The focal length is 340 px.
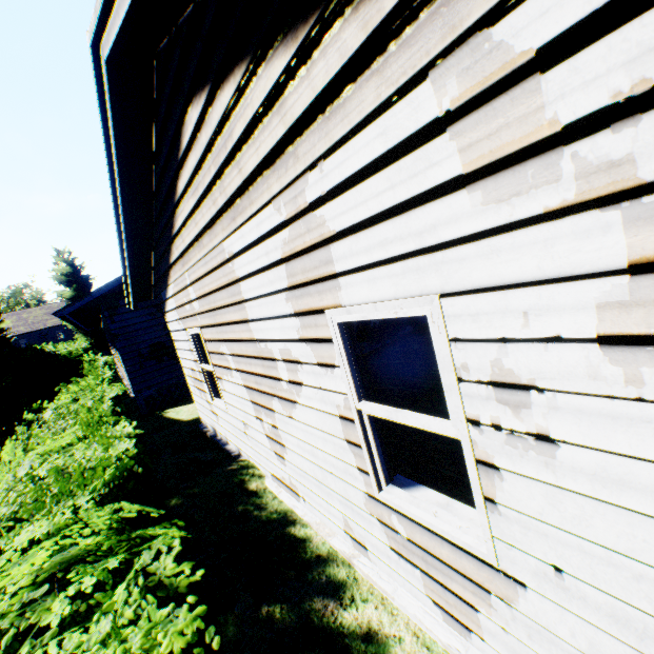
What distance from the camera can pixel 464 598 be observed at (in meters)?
2.24

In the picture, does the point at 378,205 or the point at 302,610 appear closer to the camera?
the point at 378,205

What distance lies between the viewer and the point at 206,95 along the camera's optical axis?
3074 millimetres

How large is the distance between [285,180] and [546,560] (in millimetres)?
2743

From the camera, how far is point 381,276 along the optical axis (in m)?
1.97

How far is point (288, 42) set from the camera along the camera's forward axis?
2028 mm

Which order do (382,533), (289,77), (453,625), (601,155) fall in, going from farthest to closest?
(382,533)
(453,625)
(289,77)
(601,155)

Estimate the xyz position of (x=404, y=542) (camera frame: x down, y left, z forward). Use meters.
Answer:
(1.70, -0.61, 2.63)

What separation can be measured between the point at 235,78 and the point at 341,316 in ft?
6.60

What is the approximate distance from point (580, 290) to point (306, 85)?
1840mm

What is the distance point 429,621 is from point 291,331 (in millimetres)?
2543

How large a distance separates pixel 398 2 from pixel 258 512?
16.2 feet

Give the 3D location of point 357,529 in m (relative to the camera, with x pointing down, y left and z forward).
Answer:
(1.96, -0.30, 3.24)

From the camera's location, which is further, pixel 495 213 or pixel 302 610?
pixel 302 610

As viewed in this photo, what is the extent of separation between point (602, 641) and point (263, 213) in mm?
3303

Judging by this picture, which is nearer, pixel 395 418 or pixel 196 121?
pixel 395 418

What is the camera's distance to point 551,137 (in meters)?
1.14

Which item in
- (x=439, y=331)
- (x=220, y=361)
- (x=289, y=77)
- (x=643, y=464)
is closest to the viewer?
(x=643, y=464)

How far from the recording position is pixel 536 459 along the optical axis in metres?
1.52

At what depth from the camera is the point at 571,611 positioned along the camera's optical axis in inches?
63.4

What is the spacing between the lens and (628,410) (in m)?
1.19

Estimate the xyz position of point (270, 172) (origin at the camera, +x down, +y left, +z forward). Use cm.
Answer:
(-119, 44, 261)

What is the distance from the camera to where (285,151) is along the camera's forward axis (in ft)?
7.76
